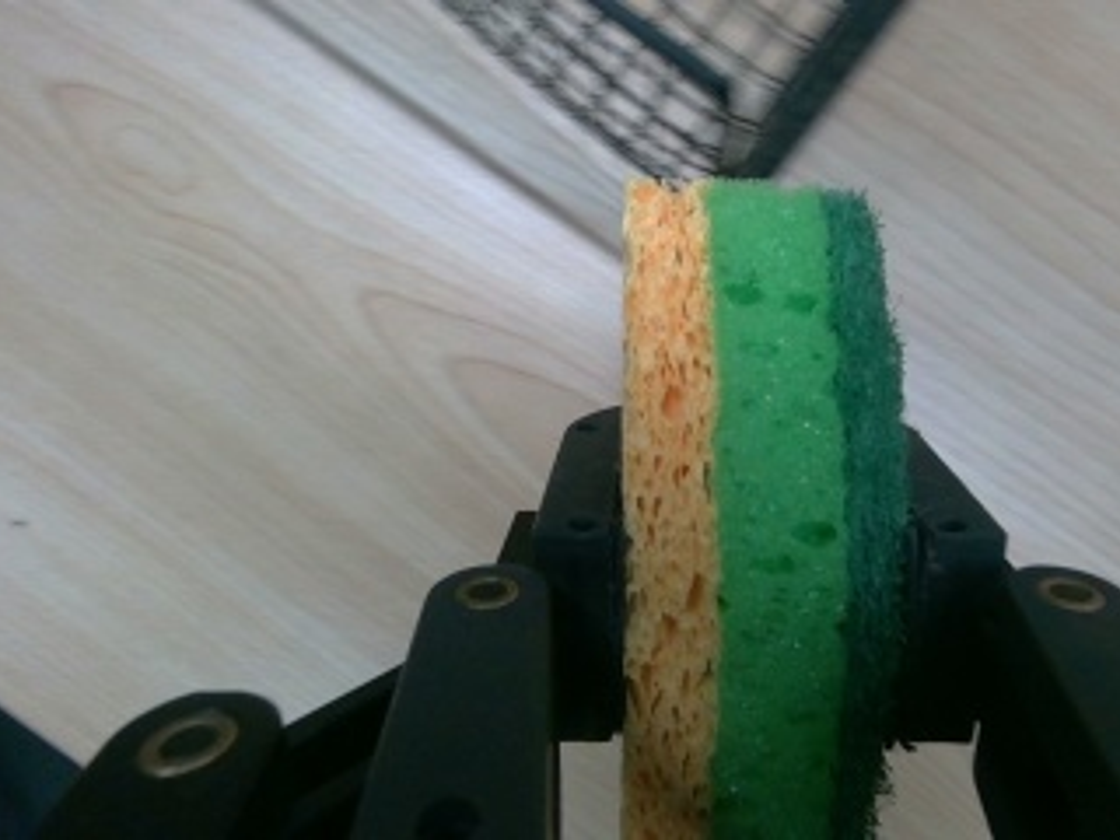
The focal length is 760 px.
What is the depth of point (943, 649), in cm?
7.7
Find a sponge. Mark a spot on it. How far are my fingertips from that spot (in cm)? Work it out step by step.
Where the fingertips would meet: pixel (731, 463), depth: about 11.2 cm
Sponge: pixel (761, 460), depth: about 7.2 cm
Forward = object depth - fingertip depth = 7.2 - 11.2 = -4.0 cm
Right of the fingertips: about 0.0 cm
Down from the fingertips: about -0.3 cm
Distance = sqrt(forward^2 + right^2 + down^2) = sqrt((-4.0)^2 + 0.0^2 + (-0.3)^2) = 4.0 cm
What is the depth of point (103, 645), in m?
0.189
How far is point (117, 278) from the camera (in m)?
0.193
